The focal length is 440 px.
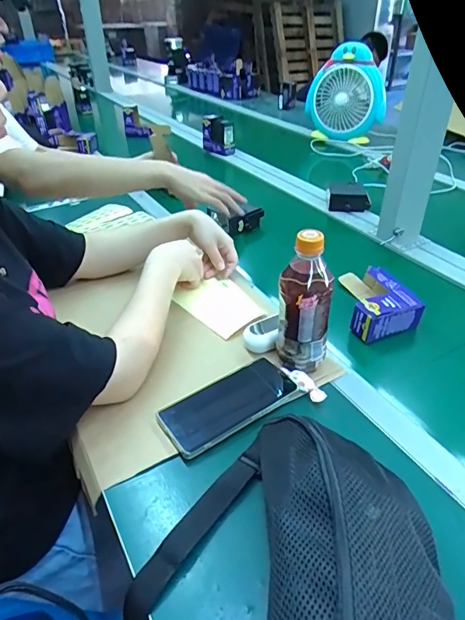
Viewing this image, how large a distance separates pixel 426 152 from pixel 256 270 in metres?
0.428

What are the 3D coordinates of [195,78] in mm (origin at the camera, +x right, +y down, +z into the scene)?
(-183, -1158, 2206)

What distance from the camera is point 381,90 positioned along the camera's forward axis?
52.15 inches

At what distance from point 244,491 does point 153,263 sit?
33.7 cm

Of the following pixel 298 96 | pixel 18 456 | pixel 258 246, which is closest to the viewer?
pixel 18 456

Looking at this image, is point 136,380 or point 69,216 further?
point 69,216

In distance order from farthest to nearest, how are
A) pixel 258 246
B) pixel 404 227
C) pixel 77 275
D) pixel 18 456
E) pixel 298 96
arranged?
pixel 298 96 > pixel 258 246 > pixel 404 227 > pixel 77 275 > pixel 18 456

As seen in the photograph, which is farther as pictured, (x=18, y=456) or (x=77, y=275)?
(x=77, y=275)

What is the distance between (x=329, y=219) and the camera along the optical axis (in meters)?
0.982

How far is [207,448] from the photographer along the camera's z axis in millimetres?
489

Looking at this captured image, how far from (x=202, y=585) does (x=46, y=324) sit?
0.950 feet

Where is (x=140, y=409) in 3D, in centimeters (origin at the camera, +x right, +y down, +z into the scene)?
(-11.4, 12.4, 54.8)

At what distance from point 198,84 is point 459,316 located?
1860 millimetres

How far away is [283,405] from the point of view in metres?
0.530

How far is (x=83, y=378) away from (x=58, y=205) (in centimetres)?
68.9

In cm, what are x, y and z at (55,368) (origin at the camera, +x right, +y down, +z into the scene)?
(-17.7, 5.8, 44.2)

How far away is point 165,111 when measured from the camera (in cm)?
235.4

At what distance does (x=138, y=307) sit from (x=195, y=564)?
0.288m

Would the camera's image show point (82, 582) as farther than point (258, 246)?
No

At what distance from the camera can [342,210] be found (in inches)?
38.82

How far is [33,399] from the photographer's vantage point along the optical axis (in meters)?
0.448

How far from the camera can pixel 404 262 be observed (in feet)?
2.865

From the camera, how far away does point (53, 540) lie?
21.87 inches
